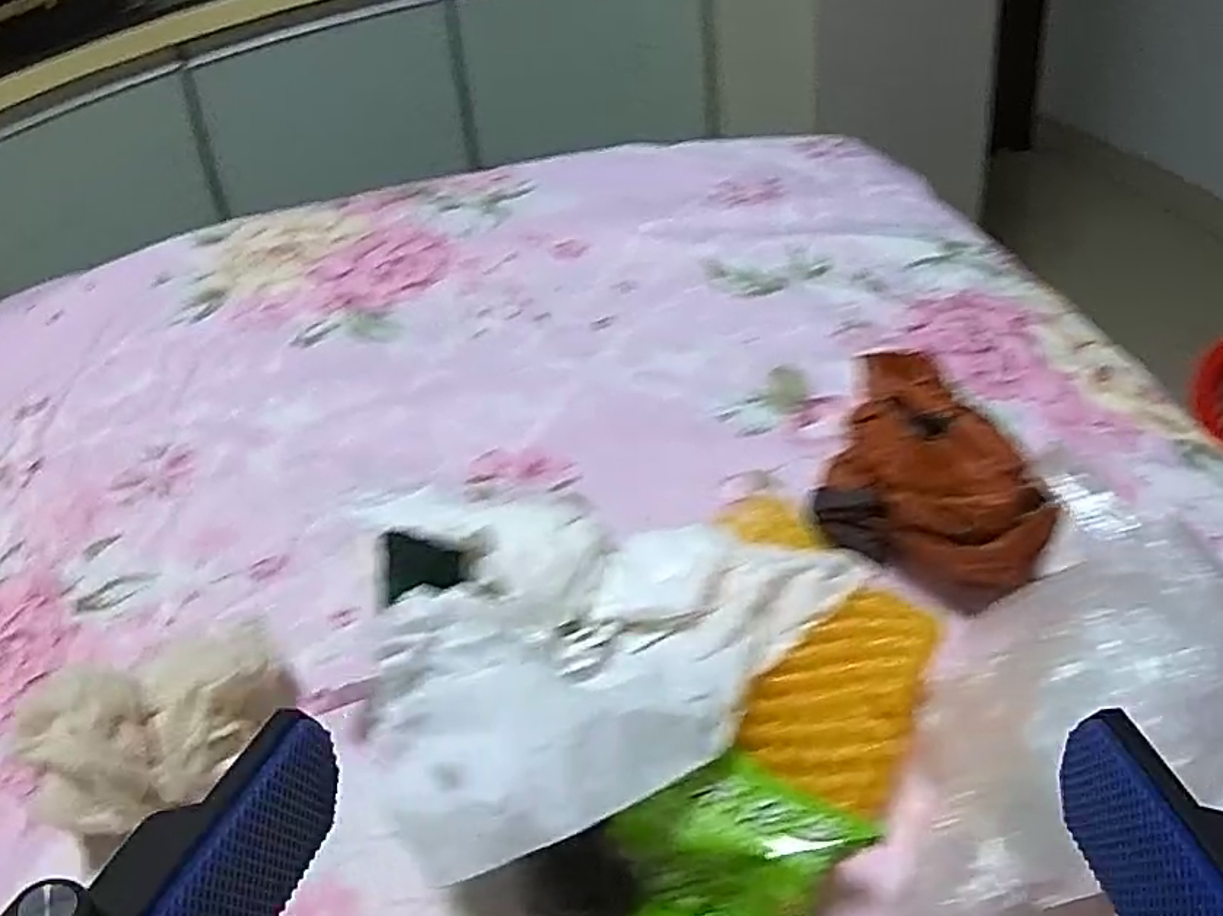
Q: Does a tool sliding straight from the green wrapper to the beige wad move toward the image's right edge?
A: no
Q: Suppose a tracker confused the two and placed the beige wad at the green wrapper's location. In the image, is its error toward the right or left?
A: right
